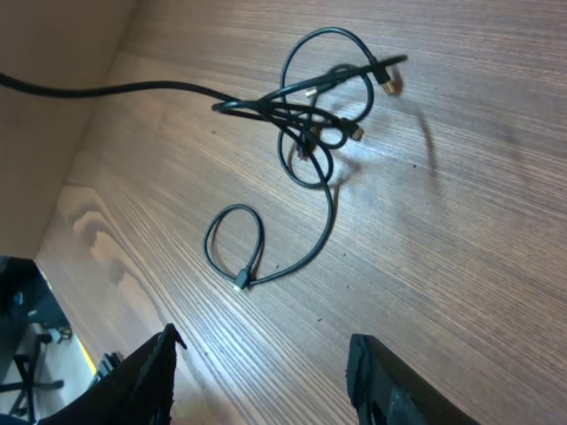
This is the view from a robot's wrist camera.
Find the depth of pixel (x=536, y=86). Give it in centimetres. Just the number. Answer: 33.2
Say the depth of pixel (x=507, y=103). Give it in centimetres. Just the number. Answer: 34.3
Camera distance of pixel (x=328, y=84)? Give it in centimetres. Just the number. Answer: 45.1
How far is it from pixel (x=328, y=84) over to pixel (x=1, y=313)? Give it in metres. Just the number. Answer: 2.351
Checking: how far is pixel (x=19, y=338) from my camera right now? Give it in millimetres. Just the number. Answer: 2321
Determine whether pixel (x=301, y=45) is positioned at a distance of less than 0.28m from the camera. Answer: no
